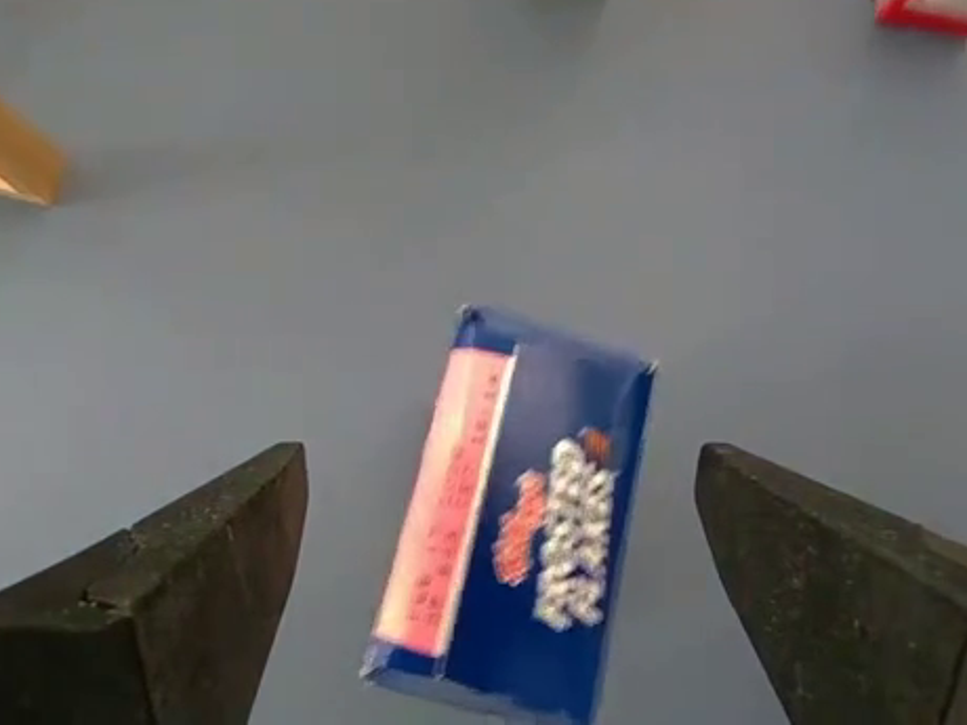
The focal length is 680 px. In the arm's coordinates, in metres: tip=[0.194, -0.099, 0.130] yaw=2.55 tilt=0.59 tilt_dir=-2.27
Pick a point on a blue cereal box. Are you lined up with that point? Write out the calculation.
Blue cereal box: at (516, 503)
Spot straight below the gripper: (490, 478)
Error right in the picture ≈ 0.006 m
Error up in the picture ≈ -0.005 m
Picture right, in the arm's axes = (cos(yaw), sin(yaw)) = (cos(2.55), sin(2.55)) = (-0.830, 0.558)
Picture up, in the arm's axes = (-sin(yaw), cos(yaw)) = (-0.558, -0.830)
Move = error right × picture right + error up × picture up = 0.006 × (-0.830, 0.558) + (-0.005) × (-0.558, -0.830) = (-0.002, 0.007) m
Target = tip + move = (0.194, -0.099) + (-0.002, 0.007) = (0.192, -0.092) m
Distance to move = √((-0.002)² + 0.007²) = 0.007 m
Lined up (within 0.02 m)? 0.007 < 0.02, so yes
